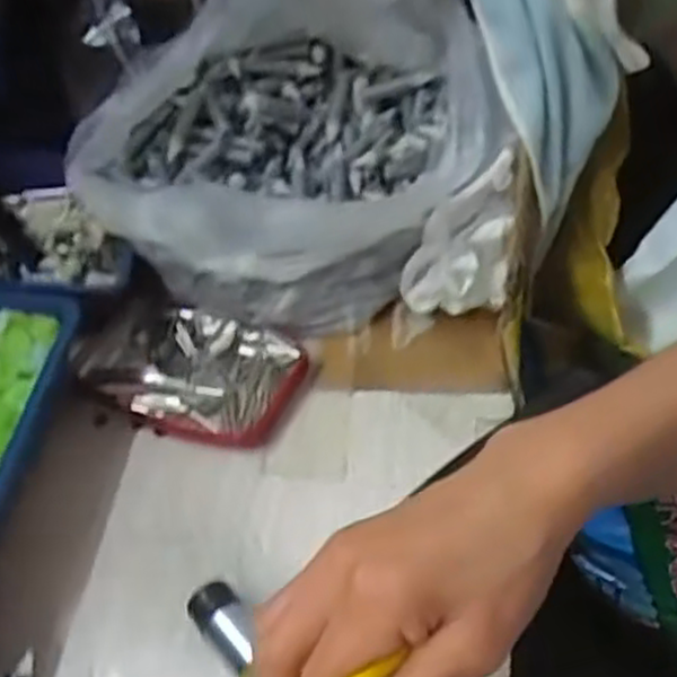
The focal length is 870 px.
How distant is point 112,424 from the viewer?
1.577ft

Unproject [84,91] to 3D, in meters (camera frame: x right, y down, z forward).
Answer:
(-0.158, -0.153, 0.570)

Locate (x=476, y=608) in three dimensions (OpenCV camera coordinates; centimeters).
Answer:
(4.2, 8.2, 25.5)

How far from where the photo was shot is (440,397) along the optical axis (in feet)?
1.538

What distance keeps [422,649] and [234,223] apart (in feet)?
0.884

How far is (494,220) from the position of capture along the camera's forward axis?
47.9cm

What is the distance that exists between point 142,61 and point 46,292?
0.161m

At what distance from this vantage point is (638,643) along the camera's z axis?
0.910m

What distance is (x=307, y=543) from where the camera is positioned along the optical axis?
0.423 metres

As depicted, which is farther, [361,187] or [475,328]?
[361,187]

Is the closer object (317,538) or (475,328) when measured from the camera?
(317,538)

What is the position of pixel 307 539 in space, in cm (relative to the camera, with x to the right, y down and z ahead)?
(-1.5, 9.9, 42.4)

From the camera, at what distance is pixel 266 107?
553 mm

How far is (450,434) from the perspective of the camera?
0.454 metres

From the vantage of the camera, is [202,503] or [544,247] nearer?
[202,503]

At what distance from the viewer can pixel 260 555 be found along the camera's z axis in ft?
1.372

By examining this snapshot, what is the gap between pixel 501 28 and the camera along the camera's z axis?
0.482 m

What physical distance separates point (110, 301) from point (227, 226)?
0.093 meters

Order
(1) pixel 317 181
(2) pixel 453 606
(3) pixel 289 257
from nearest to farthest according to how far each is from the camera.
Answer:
(2) pixel 453 606 < (3) pixel 289 257 < (1) pixel 317 181

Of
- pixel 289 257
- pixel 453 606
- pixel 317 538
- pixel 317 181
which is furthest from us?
pixel 317 181

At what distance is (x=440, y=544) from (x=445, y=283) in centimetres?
23.7

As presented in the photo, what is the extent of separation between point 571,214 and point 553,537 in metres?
0.287

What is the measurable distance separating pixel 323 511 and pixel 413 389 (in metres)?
0.089
